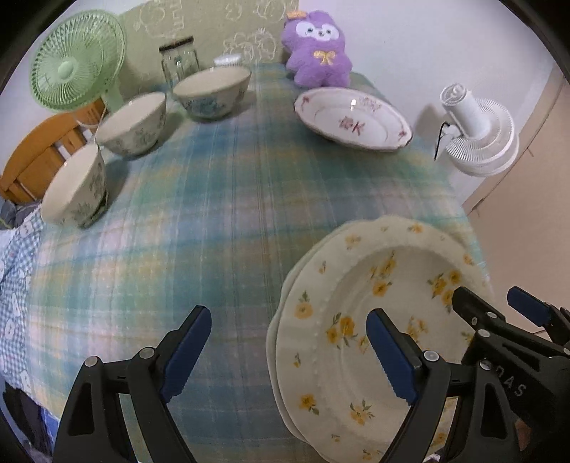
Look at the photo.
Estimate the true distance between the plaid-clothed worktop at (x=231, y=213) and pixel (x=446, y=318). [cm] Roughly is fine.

23 centimetres.

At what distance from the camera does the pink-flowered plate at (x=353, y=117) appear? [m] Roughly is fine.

0.29 metres.

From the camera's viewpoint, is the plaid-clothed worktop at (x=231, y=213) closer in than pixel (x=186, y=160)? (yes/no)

Yes.

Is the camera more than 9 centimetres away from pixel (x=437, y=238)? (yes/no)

Yes.

